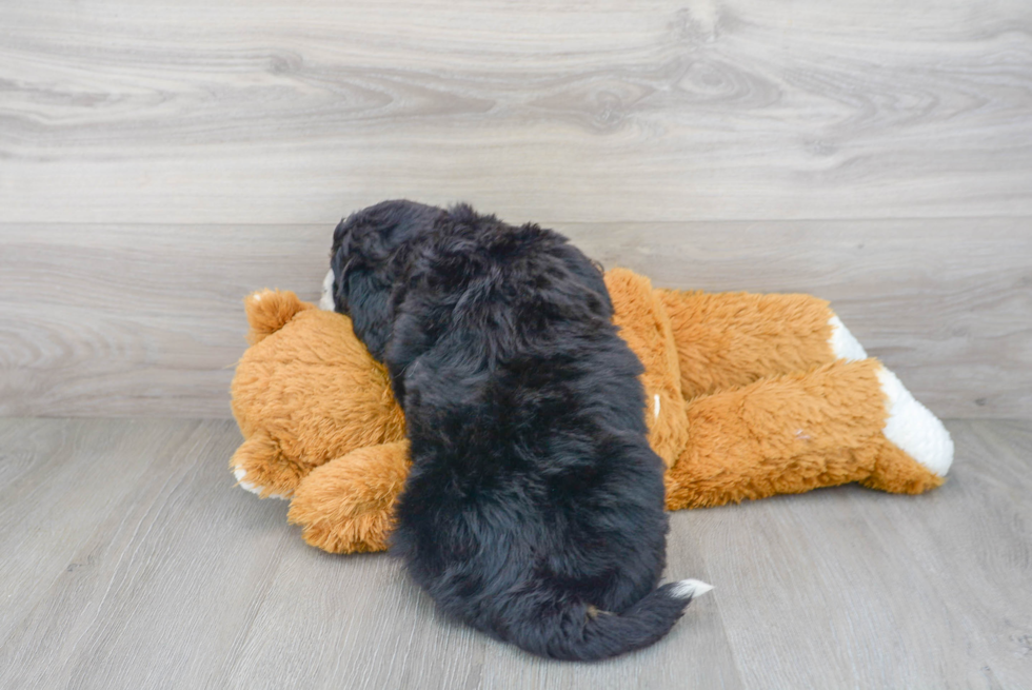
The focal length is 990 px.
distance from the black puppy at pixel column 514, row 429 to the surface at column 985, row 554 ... 0.359 m
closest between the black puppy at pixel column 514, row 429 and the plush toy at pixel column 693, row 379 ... the black puppy
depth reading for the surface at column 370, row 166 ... 0.839 m
